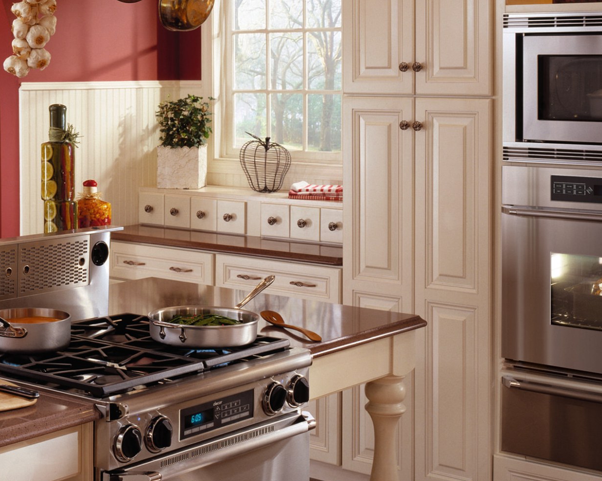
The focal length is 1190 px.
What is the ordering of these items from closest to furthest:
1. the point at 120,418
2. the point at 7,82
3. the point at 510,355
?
the point at 120,418 < the point at 510,355 < the point at 7,82

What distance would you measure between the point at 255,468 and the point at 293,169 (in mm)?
2849

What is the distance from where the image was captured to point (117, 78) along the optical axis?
18.4 feet

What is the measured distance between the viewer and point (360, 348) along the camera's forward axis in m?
3.14

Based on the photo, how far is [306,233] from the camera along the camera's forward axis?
495 cm

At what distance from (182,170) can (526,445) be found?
2228 millimetres

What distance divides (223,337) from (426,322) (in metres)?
1.12

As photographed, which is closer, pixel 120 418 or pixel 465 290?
pixel 120 418

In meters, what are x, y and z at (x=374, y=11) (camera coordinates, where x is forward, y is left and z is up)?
(4.32, -0.27, 0.83)

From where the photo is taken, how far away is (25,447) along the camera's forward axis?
225 cm

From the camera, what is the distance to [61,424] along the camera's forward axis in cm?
230

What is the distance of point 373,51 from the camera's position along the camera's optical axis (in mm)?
4330

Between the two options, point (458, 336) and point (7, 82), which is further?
point (7, 82)

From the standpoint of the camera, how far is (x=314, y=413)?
4.65 m

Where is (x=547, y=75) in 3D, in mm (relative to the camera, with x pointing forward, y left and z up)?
(3941, -816, 543)

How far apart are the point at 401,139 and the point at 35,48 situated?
1522 mm

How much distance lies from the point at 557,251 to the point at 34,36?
7.07 feet

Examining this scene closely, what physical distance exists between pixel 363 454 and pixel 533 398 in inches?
30.0

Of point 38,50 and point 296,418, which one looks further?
point 38,50

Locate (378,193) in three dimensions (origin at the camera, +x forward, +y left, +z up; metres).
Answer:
(4.36, -0.29, 0.17)

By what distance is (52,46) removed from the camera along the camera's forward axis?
5312 millimetres

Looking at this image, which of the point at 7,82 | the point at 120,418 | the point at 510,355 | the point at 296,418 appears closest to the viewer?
the point at 120,418

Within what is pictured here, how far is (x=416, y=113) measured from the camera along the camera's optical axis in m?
4.24
